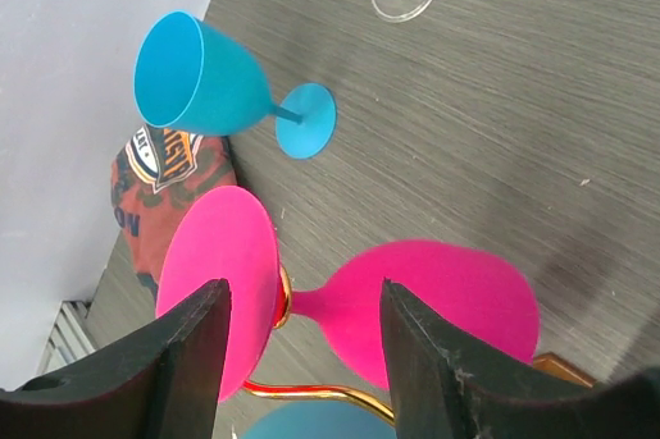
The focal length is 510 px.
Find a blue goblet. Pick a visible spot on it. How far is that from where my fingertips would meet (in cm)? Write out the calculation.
Where the fingertips would meet: at (303, 292), depth: about 14.9 cm
Blue goblet: at (205, 101), depth: about 35.3 cm
Forward = object depth - fingertip depth = 35.3 - 14.9 = 20.4 cm
Right of the fingertips: about -7.2 cm
Down from the fingertips: about -11.0 cm
Total distance = sqrt(forward^2 + right^2 + down^2) = sqrt(20.4^2 + (-7.2)^2 + (-11.0)^2) = 24.3 cm
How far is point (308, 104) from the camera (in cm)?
48.8
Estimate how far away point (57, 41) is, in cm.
56.8
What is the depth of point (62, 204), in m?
0.685
